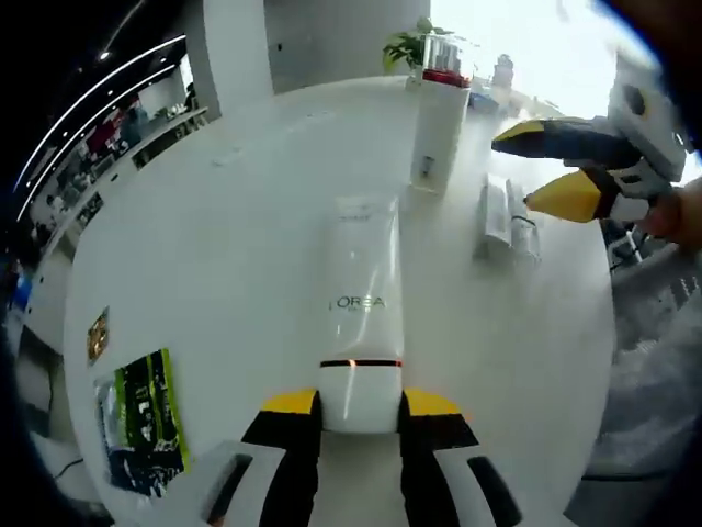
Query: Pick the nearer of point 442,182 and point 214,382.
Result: Point 214,382.
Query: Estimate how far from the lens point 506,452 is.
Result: Approximately 9.3 centimeters.
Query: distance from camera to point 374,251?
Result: Approximately 13.7 centimeters.
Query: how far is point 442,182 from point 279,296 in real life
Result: Approximately 18.5 centimeters.
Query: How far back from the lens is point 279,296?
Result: Approximately 15.6 centimeters.
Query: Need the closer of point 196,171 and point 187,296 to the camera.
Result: Point 187,296.
